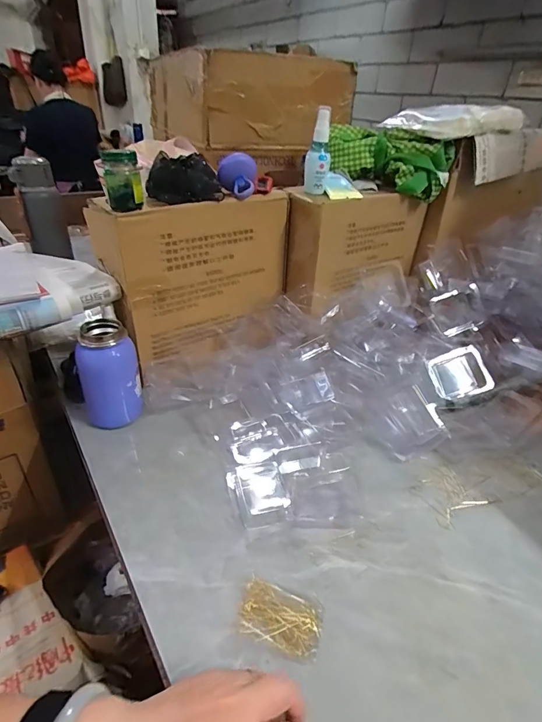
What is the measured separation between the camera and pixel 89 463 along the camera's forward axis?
51.2cm

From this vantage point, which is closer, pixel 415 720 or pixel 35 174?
pixel 415 720

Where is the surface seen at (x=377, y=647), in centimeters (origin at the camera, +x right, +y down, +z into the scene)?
(9.4, 25.3, 35.3)

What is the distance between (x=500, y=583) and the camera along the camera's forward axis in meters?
0.408

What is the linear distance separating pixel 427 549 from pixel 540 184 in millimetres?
840

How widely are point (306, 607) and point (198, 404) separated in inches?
12.46

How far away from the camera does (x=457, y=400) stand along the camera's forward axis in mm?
635

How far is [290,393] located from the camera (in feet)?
2.080

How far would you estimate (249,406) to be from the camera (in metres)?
0.602

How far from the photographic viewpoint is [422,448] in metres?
0.550

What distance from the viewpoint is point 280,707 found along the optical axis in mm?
278

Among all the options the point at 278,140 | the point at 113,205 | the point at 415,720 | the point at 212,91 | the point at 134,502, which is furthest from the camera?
the point at 278,140

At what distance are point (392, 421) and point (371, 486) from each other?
0.109 metres

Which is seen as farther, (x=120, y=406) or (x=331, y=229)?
(x=331, y=229)

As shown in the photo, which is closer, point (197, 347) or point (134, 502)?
point (134, 502)

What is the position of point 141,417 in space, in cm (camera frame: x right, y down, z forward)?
(-18.8, 8.3, 58.3)

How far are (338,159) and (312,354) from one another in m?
0.378

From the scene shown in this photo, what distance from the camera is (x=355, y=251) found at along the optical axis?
70.7cm

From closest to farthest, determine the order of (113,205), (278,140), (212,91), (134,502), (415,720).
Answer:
(415,720)
(134,502)
(113,205)
(212,91)
(278,140)

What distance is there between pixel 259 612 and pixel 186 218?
481 mm

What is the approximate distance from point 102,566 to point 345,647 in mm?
534

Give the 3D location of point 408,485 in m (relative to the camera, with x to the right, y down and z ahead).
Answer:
(0.176, 0.160, 0.510)

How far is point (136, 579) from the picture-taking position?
0.390 metres
